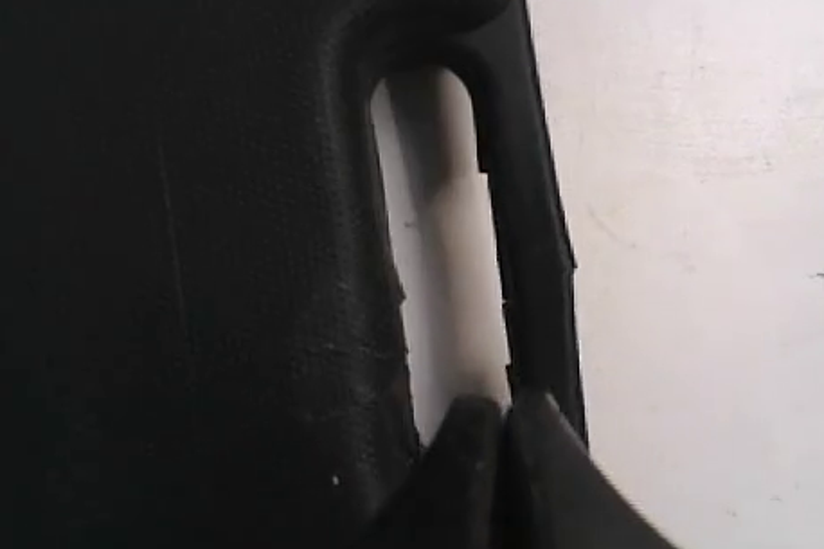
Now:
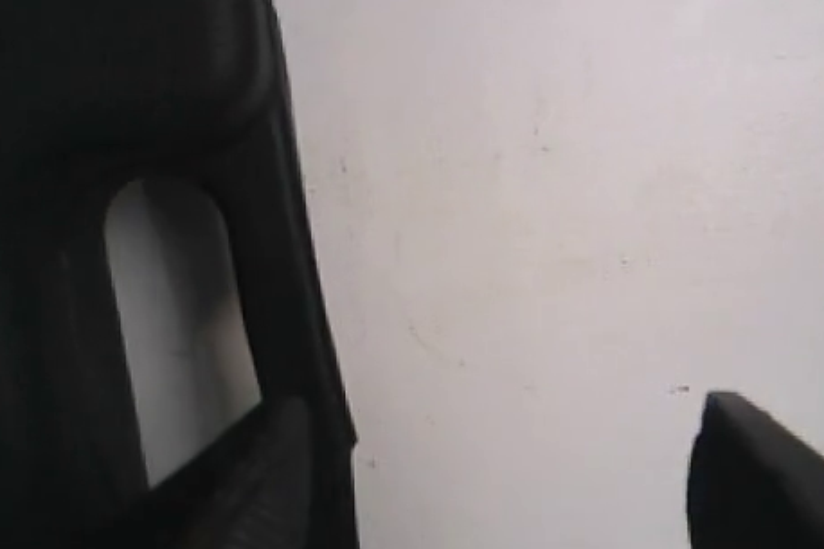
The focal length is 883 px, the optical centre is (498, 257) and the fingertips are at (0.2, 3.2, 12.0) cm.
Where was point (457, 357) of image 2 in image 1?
[630, 240]
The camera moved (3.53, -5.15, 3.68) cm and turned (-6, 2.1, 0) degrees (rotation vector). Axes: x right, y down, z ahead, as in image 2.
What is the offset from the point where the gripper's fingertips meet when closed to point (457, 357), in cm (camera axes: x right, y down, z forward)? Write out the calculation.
Same point in image 1: (630, 240)
Lens distortion: small
Without the rotation = (630, 240) rotated by (6, -2.1, 0) degrees = (598, 147)
Parallax in y = 147 - 357 = -210 px
Pixels from centre = 147 - 257 = -110 px
Depth = (focal length × move down - pixels from centre × move ahead) / parallax = (883 × (-5.15) - (-110) × 3.68) / (-210) = (-4547.45 - (-404.8)) / (-210) = -4142.65 / (-210) = 19.7 cm
Right of the camera = (x - centre x) × depth / focal length = (457 - 498) × 19.7 / 883 = -0.9 cm
Down from the camera = (y - centre y) × depth / focal length = (357 - 257) × 19.7 / 883 = 2.2 cm
Offset = (right, down, depth) - fingertips = (-0.9, 2.2, 19.7) - (0.2, 3.2, 12.0) = (-1.1, -1.0, 7.7) cm
If I closed now, would that point be between the fingertips? no
